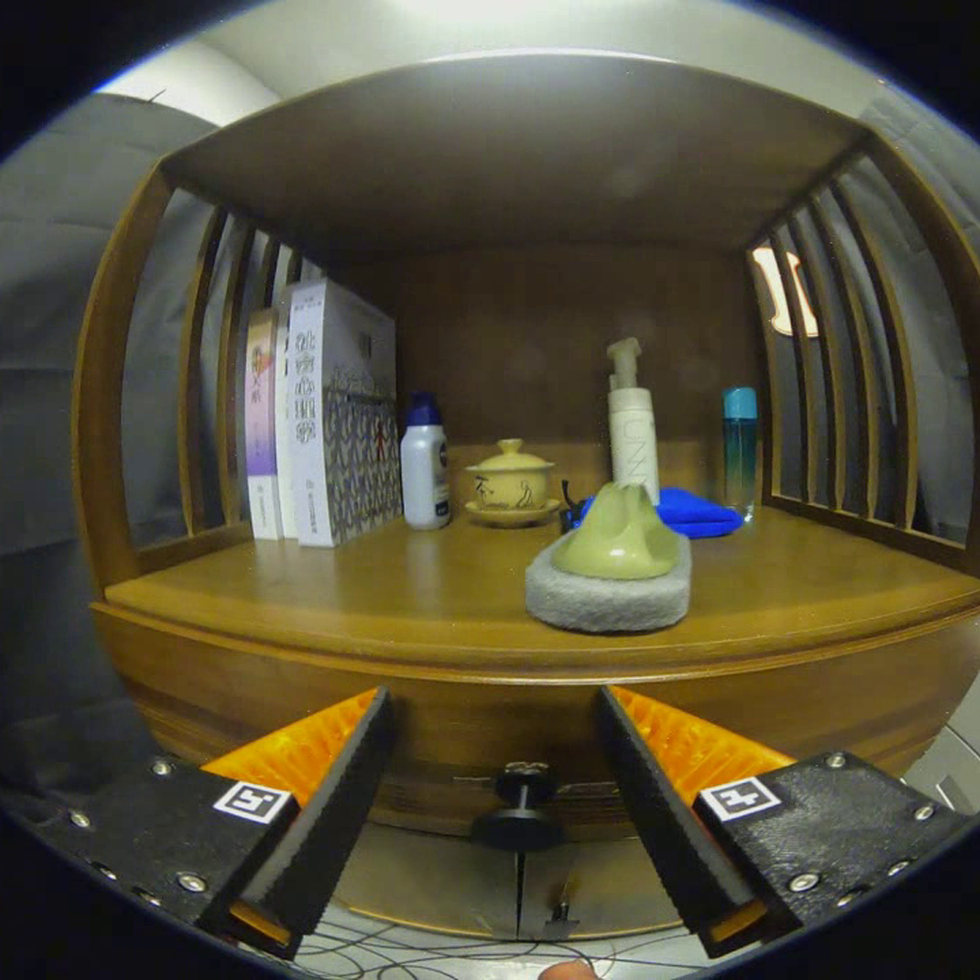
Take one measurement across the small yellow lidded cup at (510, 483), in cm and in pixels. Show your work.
Real size ≈ 7.5 cm
Edges: (468, 483), (551, 483)
Size in the image = 551 - 468 = 83 px
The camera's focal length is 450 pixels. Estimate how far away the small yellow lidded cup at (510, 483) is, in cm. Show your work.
Distance = focal length * real size / size in the image = 450 * 7.5 / 83 = 40.7 cm
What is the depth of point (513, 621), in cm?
18.5
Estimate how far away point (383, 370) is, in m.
0.438
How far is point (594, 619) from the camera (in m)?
0.170
